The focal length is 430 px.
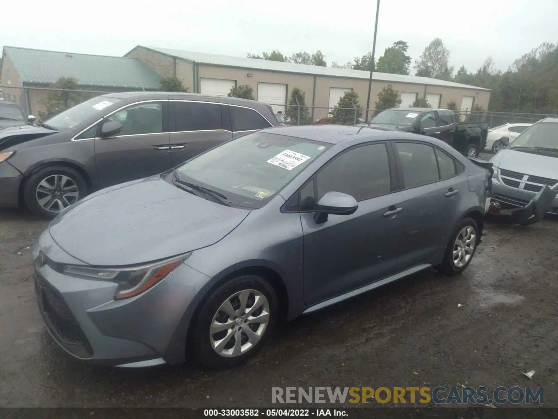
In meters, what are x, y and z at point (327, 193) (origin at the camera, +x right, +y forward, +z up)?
(0.36, 3.22, 0.12)

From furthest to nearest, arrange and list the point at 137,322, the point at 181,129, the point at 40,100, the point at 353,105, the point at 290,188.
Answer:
the point at 353,105 > the point at 40,100 > the point at 181,129 > the point at 290,188 > the point at 137,322

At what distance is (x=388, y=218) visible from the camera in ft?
12.3

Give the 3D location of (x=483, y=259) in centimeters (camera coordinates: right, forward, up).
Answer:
(263, 552, -64)

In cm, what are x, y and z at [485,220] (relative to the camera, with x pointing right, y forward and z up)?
(342, 711, -18)

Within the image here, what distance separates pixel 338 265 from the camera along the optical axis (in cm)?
344

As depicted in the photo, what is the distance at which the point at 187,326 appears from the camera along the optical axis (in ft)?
8.70

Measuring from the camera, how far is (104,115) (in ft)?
20.0

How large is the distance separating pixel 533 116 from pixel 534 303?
28.1 m

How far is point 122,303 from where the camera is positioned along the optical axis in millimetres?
2520

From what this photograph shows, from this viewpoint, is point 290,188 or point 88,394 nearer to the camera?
point 88,394

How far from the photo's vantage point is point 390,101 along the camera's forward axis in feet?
101

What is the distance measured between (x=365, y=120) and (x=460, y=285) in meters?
14.2

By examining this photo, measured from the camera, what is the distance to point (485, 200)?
4980mm

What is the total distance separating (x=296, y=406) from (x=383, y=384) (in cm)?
66

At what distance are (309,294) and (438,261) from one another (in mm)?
1886

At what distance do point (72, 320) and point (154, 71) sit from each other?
33244 millimetres

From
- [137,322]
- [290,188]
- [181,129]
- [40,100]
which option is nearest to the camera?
[137,322]

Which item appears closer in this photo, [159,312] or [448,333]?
[159,312]

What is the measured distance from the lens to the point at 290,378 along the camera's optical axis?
295 centimetres

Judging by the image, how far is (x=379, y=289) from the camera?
14.5 feet

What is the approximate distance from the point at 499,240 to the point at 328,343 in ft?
13.5
